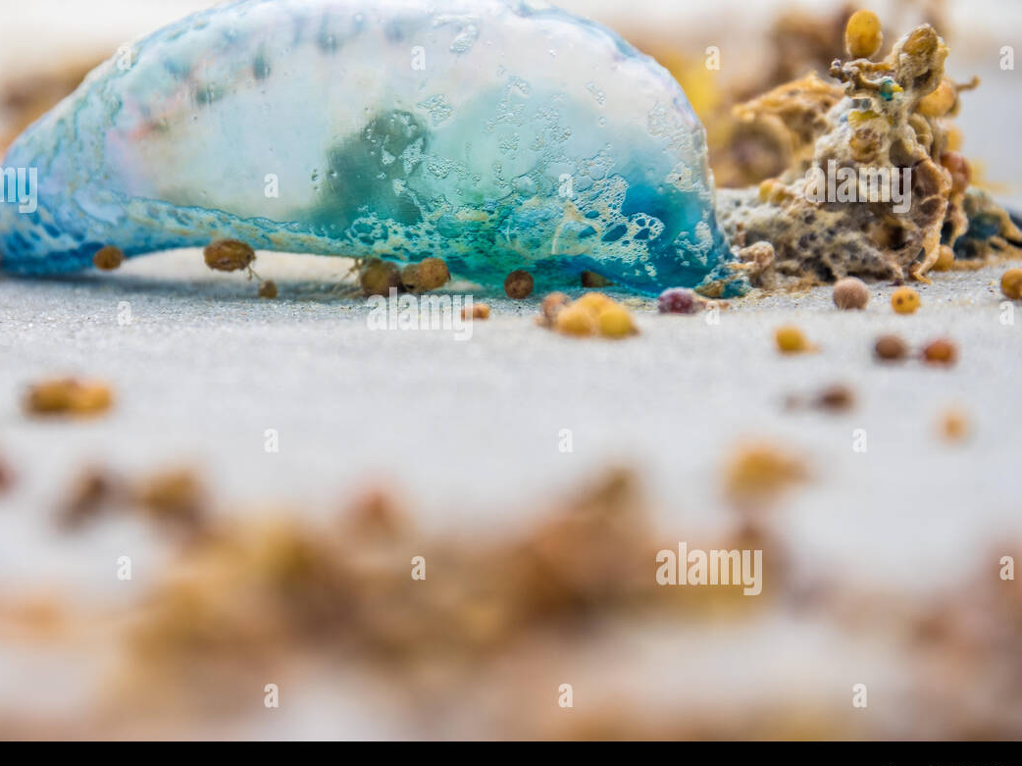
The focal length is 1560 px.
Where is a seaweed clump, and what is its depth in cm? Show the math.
Pixel: (864, 173)
Edges: (749, 275), (976, 80)
Size in pixels = sqrt((976 - 749)^2 + (275 - 80)^2) = 299 px
Actual size ≈ 4.2 cm
Distance from the camera = focal length * actual size / size in pixels = 1560 * 4.2 / 299 = 21.9 cm
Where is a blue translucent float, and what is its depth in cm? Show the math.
Pixel: (377, 141)
Edges: (15, 141), (703, 141)
Size in pixels = 703 - 15 = 688 px
Actual size ≈ 9.4 cm
Distance from the camera = focal length * actual size / size in pixels = 1560 * 9.4 / 688 = 21.3 cm
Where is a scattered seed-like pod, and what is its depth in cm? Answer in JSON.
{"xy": [68, 396], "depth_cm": 16.3}
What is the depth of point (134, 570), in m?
0.139
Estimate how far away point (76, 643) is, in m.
0.134
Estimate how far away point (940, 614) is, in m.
0.136
